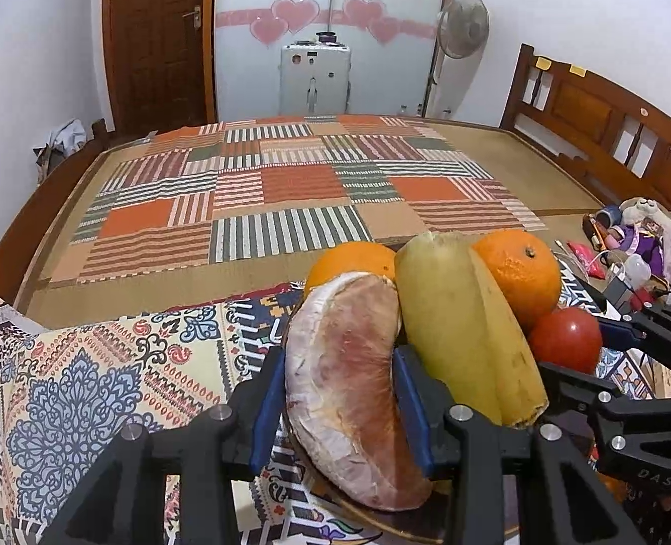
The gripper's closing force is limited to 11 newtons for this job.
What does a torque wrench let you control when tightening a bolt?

How tightly it is turned

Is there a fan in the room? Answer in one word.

Yes

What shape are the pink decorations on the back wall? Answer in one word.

Hearts

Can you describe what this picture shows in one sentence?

A black two-fingered gripper is closing around a peeled citrus wedge on a plate of fruit, with a patchwork-covered bed frame, a door and a fan in the background.

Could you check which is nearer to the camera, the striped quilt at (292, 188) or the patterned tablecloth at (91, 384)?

The patterned tablecloth.

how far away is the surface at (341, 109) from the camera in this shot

149.9 cm.

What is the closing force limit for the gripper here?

The gripper's closing force is limited to 11 newtons.

